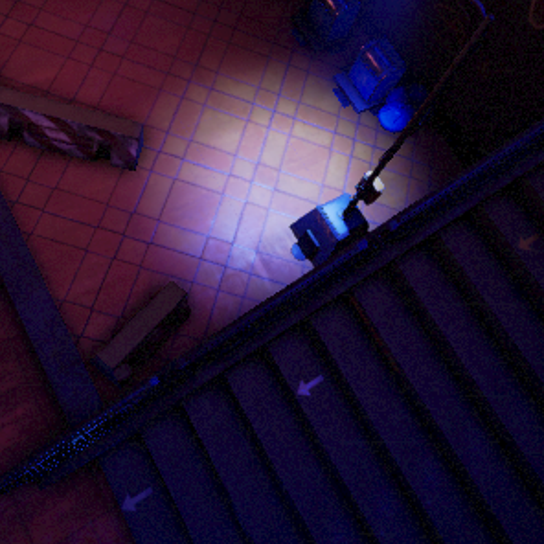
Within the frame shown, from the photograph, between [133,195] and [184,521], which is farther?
[133,195]

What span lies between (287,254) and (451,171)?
4277 millimetres

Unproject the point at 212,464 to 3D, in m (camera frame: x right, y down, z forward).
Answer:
(-0.75, 2.52, 8.52)

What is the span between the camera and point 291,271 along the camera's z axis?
34.7 ft

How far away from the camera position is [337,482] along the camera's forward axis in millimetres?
8235

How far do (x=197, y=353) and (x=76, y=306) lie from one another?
11.1ft

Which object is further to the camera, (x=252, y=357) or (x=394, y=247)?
(x=252, y=357)

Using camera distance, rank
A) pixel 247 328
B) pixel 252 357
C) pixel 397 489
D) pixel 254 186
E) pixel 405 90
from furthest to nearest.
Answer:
pixel 405 90 → pixel 254 186 → pixel 252 357 → pixel 397 489 → pixel 247 328

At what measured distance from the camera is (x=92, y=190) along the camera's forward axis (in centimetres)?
1029

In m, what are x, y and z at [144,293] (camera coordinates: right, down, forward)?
(-2.01, 0.27, 9.88)

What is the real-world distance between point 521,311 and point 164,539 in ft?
18.7

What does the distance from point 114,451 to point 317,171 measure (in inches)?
234

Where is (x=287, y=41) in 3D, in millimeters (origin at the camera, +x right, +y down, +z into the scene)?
(365, -5129, 12447)

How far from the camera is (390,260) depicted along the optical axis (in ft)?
25.8

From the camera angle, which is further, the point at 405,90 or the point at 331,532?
the point at 405,90

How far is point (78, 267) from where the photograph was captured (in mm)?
9797

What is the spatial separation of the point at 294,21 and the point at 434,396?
881 cm

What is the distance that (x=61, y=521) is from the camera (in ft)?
28.4

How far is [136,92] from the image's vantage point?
439 inches

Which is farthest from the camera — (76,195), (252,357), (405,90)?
(405,90)

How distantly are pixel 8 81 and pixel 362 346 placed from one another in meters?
7.80

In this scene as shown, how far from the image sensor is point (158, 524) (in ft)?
28.7

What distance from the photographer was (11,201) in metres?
9.94
